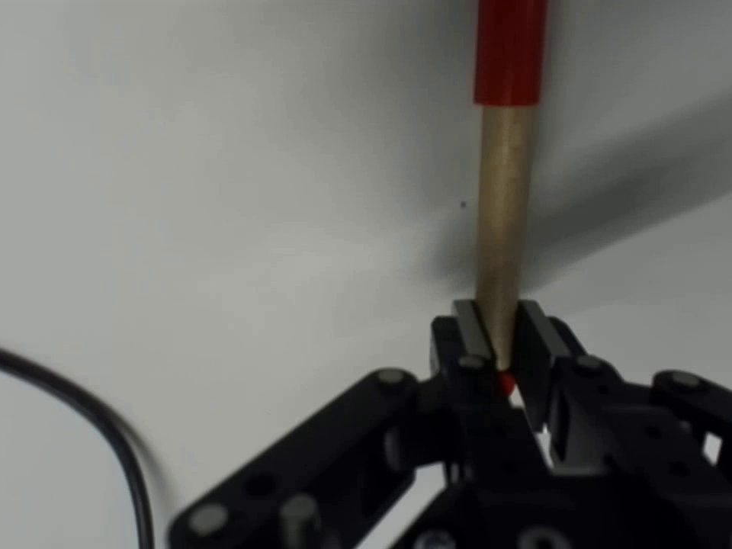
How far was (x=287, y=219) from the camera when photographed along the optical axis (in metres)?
0.180

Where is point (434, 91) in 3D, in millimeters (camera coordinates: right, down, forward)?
(19, -50, 154)

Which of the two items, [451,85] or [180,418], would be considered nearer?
[451,85]

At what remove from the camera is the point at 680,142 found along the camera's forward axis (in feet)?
0.491

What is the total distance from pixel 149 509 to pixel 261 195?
16.0cm

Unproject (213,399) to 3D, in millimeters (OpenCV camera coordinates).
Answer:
(-60, 49, 223)

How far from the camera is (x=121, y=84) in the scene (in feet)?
0.548

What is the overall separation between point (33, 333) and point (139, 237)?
68 millimetres

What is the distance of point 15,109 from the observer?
176 millimetres

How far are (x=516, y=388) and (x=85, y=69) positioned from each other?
6.13 inches

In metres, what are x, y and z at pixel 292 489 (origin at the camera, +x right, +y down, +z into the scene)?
(-0.012, 0.034, 0.090)

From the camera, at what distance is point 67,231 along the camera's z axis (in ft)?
0.641

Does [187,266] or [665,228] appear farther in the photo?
[187,266]

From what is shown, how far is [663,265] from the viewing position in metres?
0.168

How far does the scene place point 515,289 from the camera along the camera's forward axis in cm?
15.6

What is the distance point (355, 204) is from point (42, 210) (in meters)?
0.107

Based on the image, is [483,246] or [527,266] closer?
[483,246]

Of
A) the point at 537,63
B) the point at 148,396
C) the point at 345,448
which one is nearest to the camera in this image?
the point at 345,448

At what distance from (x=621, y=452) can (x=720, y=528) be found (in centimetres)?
2.0

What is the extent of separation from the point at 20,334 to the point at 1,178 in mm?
65

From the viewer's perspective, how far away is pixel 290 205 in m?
0.178

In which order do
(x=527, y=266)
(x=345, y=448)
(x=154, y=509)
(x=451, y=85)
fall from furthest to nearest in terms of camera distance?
(x=154, y=509)
(x=527, y=266)
(x=451, y=85)
(x=345, y=448)

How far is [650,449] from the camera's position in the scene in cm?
9.1
